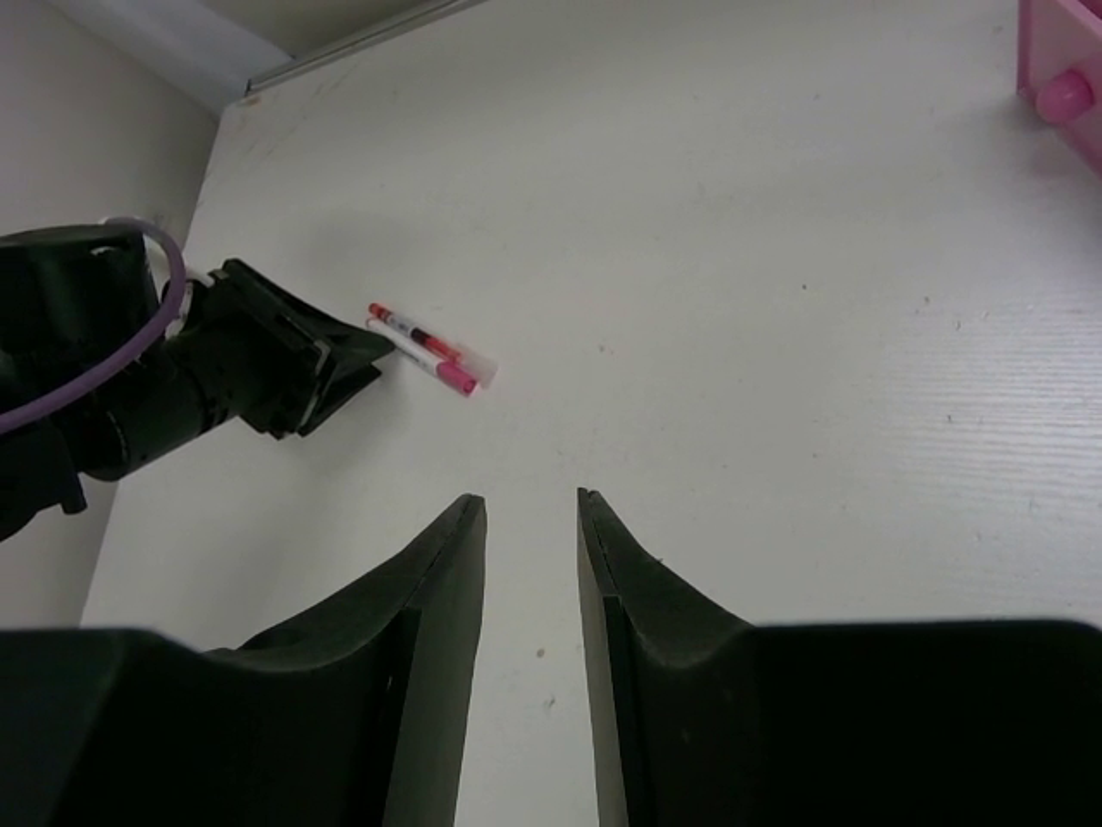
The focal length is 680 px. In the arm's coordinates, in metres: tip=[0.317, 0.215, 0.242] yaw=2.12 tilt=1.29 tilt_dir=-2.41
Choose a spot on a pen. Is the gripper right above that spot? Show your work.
Pen: at (431, 362)
Going straight down, the gripper lands at: (790, 595)
Gap right in the picture ≈ -0.220 m
Gap up in the picture ≈ 0.172 m
Picture right, in the arm's axes = (cos(yaw), sin(yaw)) = (cos(2.12), sin(2.12)) = (-0.522, 0.853)
Picture up, in the arm's axes = (-sin(yaw), cos(yaw)) = (-0.853, -0.522)
Move = gap right * picture right + gap up * picture up = -0.220 * (-0.522, 0.853) + 0.172 * (-0.853, -0.522) = (-0.032, -0.277) m
New position = tip + move = (0.317, 0.215) + (-0.032, -0.277) = (0.285, -0.062) m
Length of the move = sqrt((-0.032)^2 + (-0.277)^2) = 0.279 m
Lined up (within 0.02 m)? 0.279 >= 0.02, so no
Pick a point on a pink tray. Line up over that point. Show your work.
Pink tray: at (1058, 30)
Going straight down, the gripper lands at: (790, 595)
Gap right in the picture ≈ 0.147 m
Gap up in the picture ≈ 0.196 m
Picture right, in the arm's axes = (cos(yaw), sin(yaw)) = (cos(2.12), sin(2.12)) = (-0.522, 0.853)
Picture up, in the arm's axes = (-sin(yaw), cos(yaw)) = (-0.853, -0.522)
Move = gap right * picture right + gap up * picture up = 0.147 * (-0.522, 0.853) + 0.196 * (-0.853, -0.522) = (-0.244, 0.023) m
New position = tip + move = (0.317, 0.215) + (-0.244, 0.023) = (0.073, 0.238) m
Length of the move = sqrt((-0.244)^2 + 0.023^2) = 0.245 m
Lined up already (within 0.02 m)? 0.245 >= 0.02, so no
